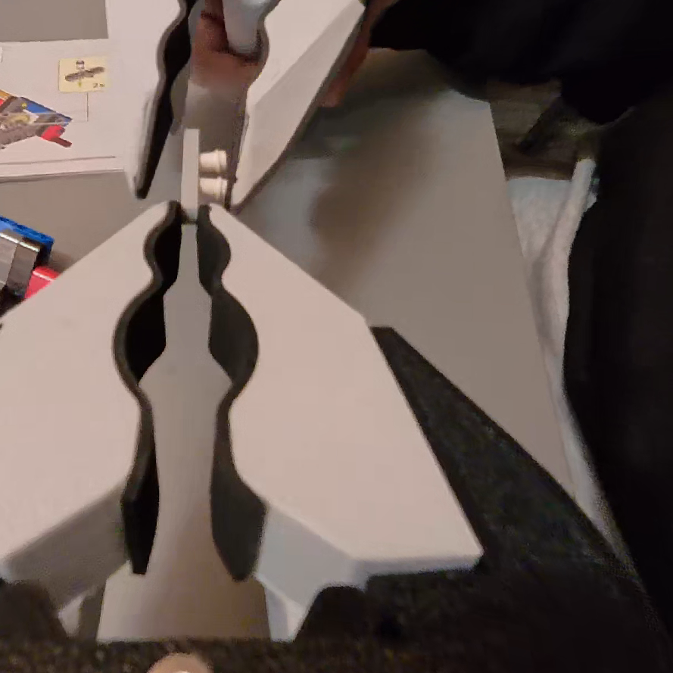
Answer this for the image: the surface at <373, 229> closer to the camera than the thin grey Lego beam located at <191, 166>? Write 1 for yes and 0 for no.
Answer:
0
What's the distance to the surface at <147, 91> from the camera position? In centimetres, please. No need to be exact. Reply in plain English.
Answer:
Close to 14 centimeters.
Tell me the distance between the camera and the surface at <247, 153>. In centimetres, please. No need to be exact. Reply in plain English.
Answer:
I'd say 14 centimeters.
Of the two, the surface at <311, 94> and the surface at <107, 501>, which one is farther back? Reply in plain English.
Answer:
The surface at <311, 94> is the more distant one.
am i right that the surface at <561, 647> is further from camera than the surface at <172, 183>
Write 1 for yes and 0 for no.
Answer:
0
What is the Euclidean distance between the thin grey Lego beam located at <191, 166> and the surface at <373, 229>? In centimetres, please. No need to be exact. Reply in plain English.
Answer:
About 12 centimeters, straight-line.
